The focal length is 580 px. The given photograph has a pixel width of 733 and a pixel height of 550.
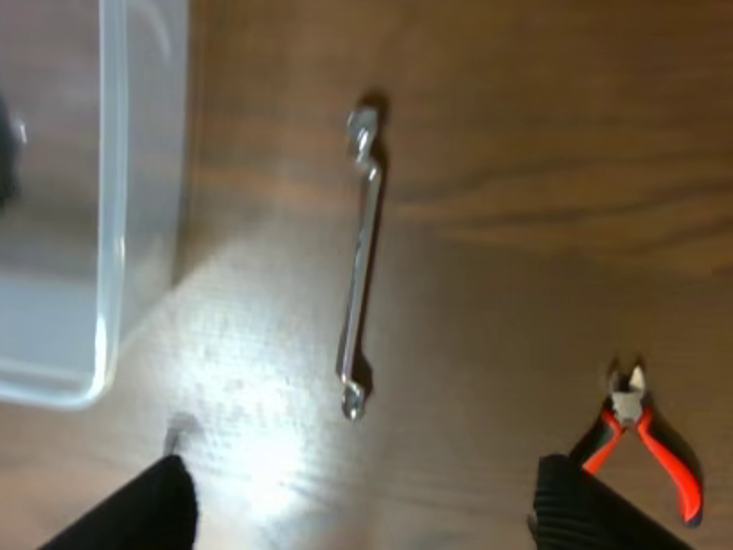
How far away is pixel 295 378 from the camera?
1.079 feet

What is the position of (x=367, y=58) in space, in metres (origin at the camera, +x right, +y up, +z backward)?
(0.000, 0.102, -0.277)

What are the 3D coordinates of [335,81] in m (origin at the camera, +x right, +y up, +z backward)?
(-0.015, 0.093, -0.282)

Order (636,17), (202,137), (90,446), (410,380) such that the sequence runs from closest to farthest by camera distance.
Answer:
1. (636,17)
2. (202,137)
3. (410,380)
4. (90,446)

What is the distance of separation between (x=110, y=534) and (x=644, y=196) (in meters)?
0.283

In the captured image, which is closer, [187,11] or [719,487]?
[187,11]

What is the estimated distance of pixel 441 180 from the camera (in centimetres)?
29.1

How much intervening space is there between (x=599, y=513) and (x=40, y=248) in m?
0.325

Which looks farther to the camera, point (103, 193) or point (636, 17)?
point (103, 193)

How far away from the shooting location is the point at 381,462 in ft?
1.119

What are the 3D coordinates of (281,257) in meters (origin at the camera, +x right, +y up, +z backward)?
(-0.045, 0.009, -0.309)

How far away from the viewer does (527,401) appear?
0.323 meters

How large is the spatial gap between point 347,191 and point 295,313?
2.86 inches

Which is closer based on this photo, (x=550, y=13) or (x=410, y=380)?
(x=550, y=13)

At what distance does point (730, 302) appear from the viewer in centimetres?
29.8

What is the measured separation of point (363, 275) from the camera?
0.307 meters

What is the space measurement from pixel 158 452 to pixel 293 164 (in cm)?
19.5

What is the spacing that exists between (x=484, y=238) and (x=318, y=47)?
0.403 feet

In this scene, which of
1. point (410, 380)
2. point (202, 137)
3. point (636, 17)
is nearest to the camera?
point (636, 17)

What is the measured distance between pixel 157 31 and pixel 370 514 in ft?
0.958

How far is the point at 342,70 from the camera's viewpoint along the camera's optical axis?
280mm

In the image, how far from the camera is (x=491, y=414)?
1.071 feet

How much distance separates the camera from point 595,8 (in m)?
0.264
